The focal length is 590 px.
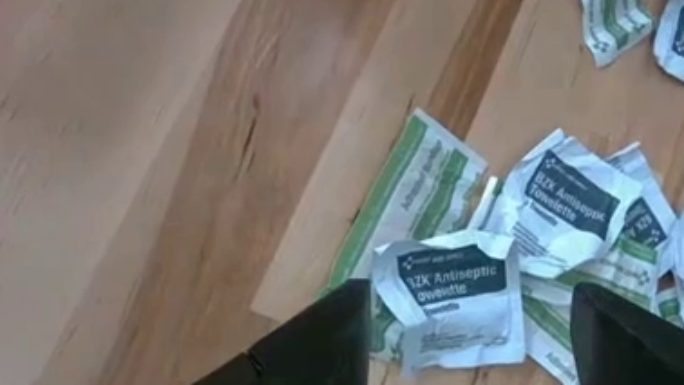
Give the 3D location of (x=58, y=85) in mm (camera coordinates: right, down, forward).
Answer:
(-79, -30, 179)

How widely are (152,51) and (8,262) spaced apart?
72 mm

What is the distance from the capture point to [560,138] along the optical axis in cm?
21.1

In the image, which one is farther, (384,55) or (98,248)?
(384,55)

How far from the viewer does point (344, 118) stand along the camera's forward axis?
0.648 feet

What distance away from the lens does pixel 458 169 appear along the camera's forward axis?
203 millimetres

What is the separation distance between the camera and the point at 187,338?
0.18m

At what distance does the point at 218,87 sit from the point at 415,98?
0.07 metres

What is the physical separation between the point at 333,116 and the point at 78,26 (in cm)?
7.8

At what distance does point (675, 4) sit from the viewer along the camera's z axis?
236 mm

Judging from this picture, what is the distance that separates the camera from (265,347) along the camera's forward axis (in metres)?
0.08

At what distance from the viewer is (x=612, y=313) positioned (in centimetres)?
8.4

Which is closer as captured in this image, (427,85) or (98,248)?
(98,248)

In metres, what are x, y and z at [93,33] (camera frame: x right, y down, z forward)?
(-0.071, -0.046, 0.183)

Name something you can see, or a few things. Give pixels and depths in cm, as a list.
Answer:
- antiseptic sachet [455, 288]: 19.2 cm

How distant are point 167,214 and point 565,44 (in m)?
0.16

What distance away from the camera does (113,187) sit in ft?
0.59
